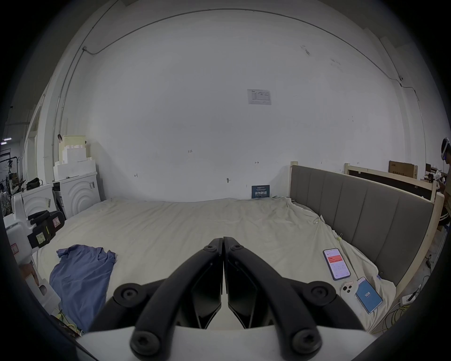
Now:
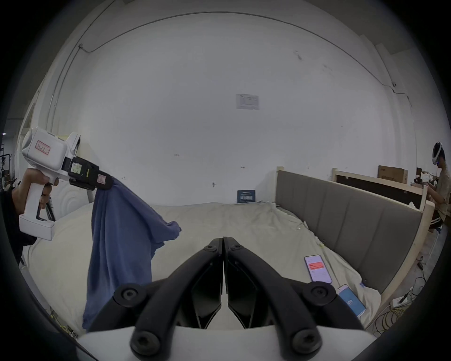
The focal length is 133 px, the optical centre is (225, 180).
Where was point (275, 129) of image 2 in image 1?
[288, 124]
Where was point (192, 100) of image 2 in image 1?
[203, 96]
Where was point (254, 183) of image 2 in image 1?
[268, 178]
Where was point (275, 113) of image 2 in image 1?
[287, 108]
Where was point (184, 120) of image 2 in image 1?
[196, 117]
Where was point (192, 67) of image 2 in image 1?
[201, 64]
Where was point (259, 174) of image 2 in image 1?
[273, 169]
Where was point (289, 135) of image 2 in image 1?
[302, 130]
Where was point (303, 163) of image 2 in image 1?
[316, 158]
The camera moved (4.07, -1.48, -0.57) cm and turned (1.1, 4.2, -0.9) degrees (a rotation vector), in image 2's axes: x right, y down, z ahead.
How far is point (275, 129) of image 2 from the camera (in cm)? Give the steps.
Same point in image 1: (288, 124)
Lens distortion: too large to triangulate
Depth by eye ≈ 117.5 cm
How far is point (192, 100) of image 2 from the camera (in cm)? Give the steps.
Same point in image 1: (203, 96)
Lens distortion: too large to triangulate
Depth by eye ≈ 108.2 cm
